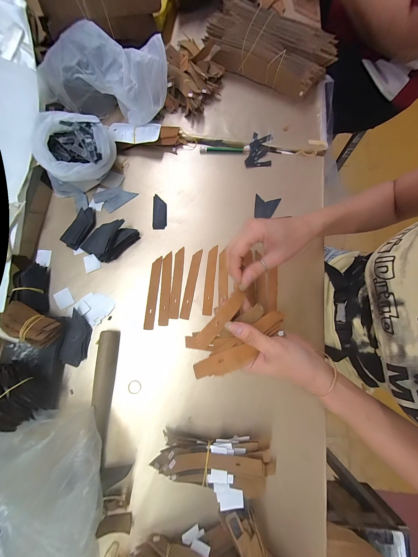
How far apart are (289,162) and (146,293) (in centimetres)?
38.6

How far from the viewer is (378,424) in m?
0.215

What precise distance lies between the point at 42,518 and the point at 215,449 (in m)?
0.188

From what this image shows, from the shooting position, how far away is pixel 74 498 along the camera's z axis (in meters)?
0.206

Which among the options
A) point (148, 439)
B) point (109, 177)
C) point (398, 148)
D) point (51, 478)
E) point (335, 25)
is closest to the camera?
point (51, 478)

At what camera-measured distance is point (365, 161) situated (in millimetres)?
1515

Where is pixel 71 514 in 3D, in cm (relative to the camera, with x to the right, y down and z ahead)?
(-14.7, 25.3, 19.9)

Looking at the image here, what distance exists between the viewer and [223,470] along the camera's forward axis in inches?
9.59

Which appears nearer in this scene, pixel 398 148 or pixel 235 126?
pixel 235 126

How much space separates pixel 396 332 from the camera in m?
0.196

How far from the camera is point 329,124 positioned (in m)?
0.524

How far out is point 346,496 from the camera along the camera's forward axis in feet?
1.675

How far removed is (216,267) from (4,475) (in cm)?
34.1

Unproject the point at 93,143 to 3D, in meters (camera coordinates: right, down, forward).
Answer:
(-0.190, -0.223, 0.306)

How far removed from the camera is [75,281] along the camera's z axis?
1.063 ft

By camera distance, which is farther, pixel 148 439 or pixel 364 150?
pixel 364 150

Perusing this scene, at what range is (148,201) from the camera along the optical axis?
14.06 inches

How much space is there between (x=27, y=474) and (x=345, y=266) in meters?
0.533

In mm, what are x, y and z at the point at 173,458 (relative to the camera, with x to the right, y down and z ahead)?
(-45, 229, 237)

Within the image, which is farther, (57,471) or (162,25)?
(162,25)

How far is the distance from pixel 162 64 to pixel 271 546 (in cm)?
73.4

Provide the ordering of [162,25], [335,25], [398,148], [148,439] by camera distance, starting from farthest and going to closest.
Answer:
[398,148] > [335,25] > [162,25] > [148,439]

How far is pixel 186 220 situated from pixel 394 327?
0.328 m
